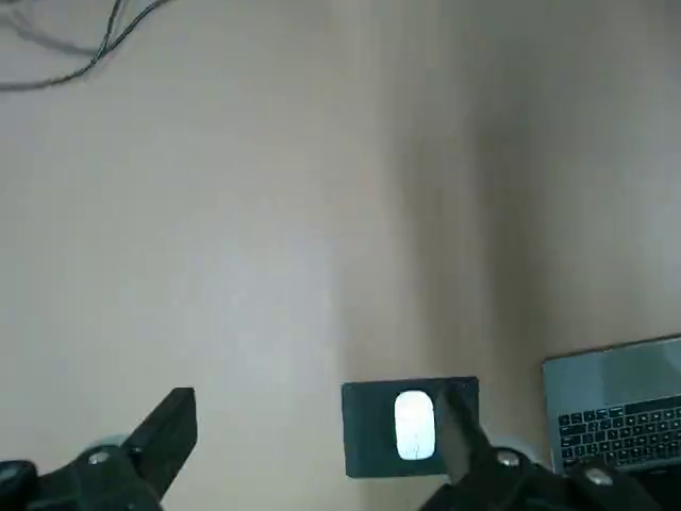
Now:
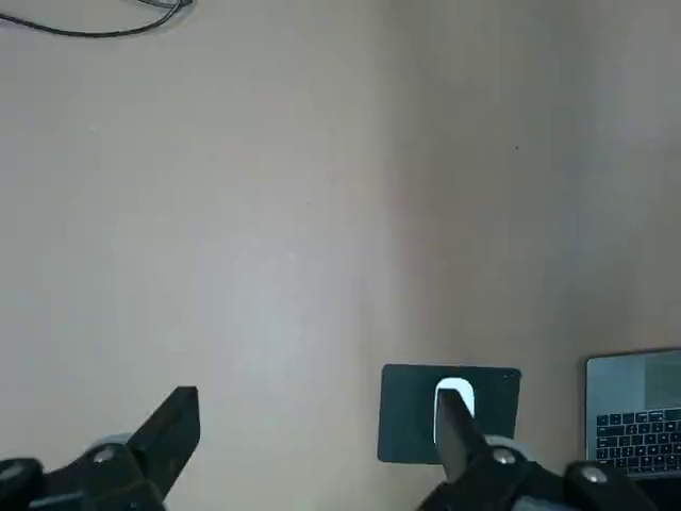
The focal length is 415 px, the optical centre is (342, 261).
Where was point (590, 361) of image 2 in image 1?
[546, 363]
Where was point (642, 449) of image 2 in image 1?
[606, 445]
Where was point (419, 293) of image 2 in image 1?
[370, 310]
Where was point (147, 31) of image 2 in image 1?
[79, 75]
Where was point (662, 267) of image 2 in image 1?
[608, 265]
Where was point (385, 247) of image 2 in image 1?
[332, 268]
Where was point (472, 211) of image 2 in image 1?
[415, 226]
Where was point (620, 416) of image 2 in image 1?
[581, 415]
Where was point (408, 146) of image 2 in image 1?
[344, 168]
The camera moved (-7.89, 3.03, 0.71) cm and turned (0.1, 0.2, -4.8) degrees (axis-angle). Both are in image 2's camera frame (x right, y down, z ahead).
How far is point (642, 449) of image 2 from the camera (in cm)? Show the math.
In image 1: (606, 445)
Lens distortion: small
Corrected for the turn = (606, 445) rotated by (-0.1, -0.2, 4.8) degrees = (588, 467)
Parallax in x = 588 - 642 = -54 px
Pixels from centre = 588 - 342 = 246 px
Depth = (focal length * move right - pixels from centre * move ahead) / parallax = (415 * (-7.89) - 246 * 0.71) / (-54) = (-3274.35 - 174.66) / (-54) = -3449.01 / (-54) = 63.9 cm
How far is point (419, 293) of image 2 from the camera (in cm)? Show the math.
In image 1: (370, 310)
Lens distortion: small
Corrected for the turn = (370, 310) rotated by (-0.1, -0.2, 4.8) degrees = (364, 313)
Parallax in x = 364 - 419 = -55 px
Pixels from centre = 364 - 342 = 22 px
Depth = (focal length * move right - pixels from centre * move ahead) / parallax = (415 * (-7.89) - 22 * 0.71) / (-55) = (-3274.35 - 15.62) / (-55) = -3289.97 / (-55) = 59.8 cm
